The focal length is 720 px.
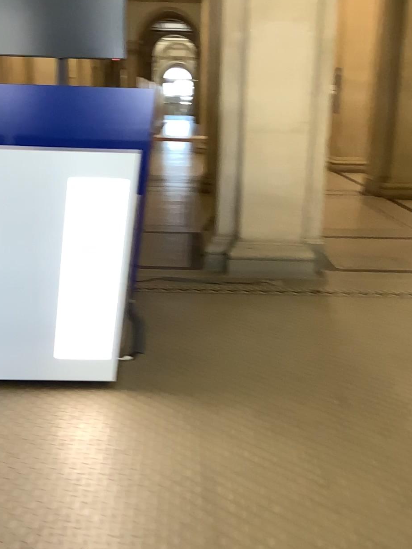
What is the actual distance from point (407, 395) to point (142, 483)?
1.54m

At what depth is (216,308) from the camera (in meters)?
4.86

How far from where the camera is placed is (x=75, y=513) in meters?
2.46

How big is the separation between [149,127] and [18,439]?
2.55 m

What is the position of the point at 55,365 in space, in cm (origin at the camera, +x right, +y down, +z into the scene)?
(-74, 45, 350)

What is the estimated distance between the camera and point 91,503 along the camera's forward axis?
8.28 feet

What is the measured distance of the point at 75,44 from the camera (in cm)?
484

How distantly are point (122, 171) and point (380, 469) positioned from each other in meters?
1.70

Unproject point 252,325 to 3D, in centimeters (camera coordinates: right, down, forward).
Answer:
(30, 32, 454)

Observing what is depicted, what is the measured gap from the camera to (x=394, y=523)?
97.5 inches

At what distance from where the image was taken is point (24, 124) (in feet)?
15.5

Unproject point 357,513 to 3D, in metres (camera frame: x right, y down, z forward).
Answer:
(0.53, 0.84, 2.52)

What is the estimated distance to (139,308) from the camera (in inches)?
190

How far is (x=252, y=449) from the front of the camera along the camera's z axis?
2.96m

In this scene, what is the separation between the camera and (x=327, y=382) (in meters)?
3.69

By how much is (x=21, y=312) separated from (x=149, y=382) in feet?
2.40
